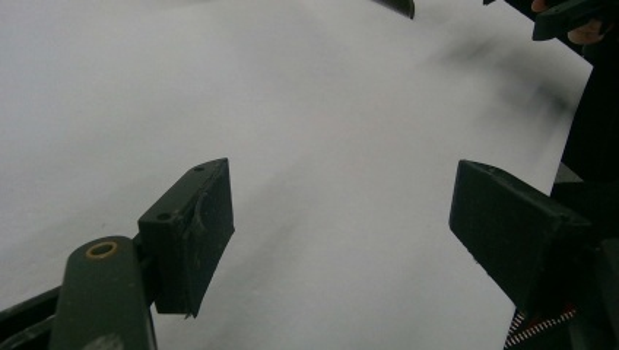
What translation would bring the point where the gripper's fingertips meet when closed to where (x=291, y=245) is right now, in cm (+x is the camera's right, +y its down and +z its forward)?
(-1.9, 3.4, 5.2)

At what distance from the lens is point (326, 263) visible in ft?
0.541

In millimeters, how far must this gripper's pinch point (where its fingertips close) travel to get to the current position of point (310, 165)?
84

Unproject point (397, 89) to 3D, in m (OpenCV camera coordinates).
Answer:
(0.075, -0.073, 0.268)

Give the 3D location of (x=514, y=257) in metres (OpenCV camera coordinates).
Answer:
(0.050, 0.020, 0.076)

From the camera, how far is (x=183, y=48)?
211 mm

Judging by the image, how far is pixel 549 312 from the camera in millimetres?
72

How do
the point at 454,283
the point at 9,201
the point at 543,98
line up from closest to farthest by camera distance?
the point at 9,201
the point at 454,283
the point at 543,98

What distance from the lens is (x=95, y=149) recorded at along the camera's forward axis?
0.511 feet

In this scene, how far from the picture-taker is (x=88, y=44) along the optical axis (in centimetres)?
18.7

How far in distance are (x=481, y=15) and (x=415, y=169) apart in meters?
0.314

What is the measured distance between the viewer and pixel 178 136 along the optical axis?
175 mm

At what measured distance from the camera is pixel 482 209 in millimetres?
86

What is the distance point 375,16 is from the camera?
0.321 m

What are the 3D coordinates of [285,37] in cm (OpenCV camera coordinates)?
(-2.0, -11.1, 25.4)

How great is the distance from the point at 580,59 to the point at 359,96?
0.405 m

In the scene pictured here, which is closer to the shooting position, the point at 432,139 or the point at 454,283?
the point at 454,283

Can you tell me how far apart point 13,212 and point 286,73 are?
172 millimetres

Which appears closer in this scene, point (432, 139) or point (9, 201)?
point (9, 201)

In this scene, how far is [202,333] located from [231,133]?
0.351 ft

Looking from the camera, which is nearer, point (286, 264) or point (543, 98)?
point (286, 264)

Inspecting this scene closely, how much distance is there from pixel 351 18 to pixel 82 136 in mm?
250

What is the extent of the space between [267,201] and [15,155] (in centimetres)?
11.7

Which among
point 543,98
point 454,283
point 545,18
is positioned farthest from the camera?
point 543,98

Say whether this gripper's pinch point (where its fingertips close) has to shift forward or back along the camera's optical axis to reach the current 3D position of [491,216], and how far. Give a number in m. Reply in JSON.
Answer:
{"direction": "back", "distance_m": 0.028}

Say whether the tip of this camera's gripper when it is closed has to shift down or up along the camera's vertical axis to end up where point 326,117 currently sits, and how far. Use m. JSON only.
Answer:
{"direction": "up", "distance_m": 0.042}

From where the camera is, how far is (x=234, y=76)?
213 millimetres
